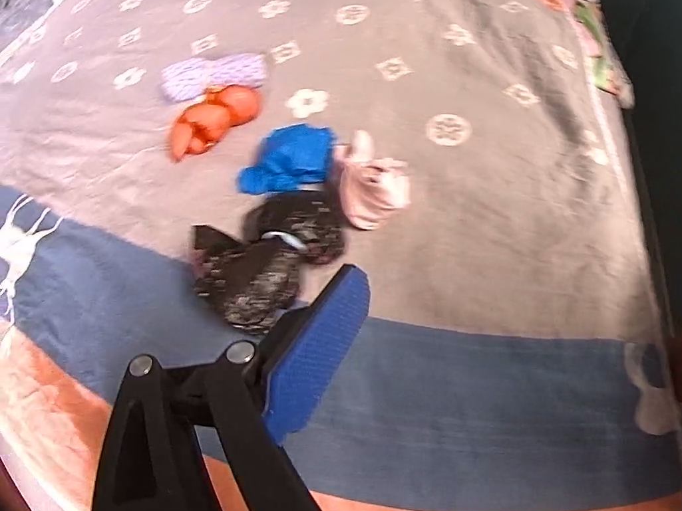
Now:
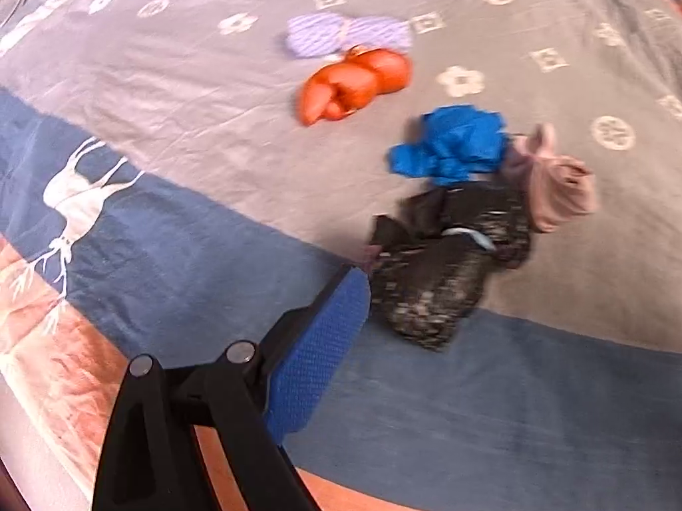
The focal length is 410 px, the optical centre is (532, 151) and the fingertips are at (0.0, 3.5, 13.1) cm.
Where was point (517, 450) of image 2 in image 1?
[334, 425]
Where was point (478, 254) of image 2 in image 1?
[287, 252]
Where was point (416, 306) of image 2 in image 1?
[237, 298]
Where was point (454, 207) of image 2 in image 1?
[272, 215]
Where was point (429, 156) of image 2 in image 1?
[266, 174]
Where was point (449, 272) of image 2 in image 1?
[261, 268]
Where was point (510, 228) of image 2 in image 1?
[317, 229]
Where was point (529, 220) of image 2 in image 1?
[342, 220]
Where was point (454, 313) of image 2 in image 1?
[267, 303]
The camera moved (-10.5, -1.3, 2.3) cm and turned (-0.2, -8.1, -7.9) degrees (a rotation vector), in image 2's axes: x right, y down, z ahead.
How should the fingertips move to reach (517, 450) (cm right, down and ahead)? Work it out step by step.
In image 1: (334, 425)
Lens distortion: too large to triangulate
Depth by eye ~ 17.6 cm
Right of the camera ~ -0.8 cm
Down from the camera ~ 15.9 cm
From the fingertips = (right, down, depth) - fingertips = (-0.8, 15.9, 17.6) - (0.0, 3.5, 13.1) = (-0.8, 12.4, 4.5) cm
Would the fingertips close on that exact spot? no
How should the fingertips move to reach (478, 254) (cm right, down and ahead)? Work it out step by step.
In image 1: (287, 252)
Lens distortion: too large to triangulate
Depth by eye ~ 23.0 cm
Right of the camera = (x - centre x) * depth / focal length = (478 - 532) * 23.0 / 410 = -3.0 cm
Down from the camera = (y - centre y) * depth / focal length = (254 - 151) * 23.0 / 410 = 5.8 cm
From the fingertips = (right, down, depth) - fingertips = (-3.0, 5.8, 23.0) - (0.0, 3.5, 13.1) = (-3.0, 2.3, 9.9) cm
Would the fingertips close on that exact spot? no
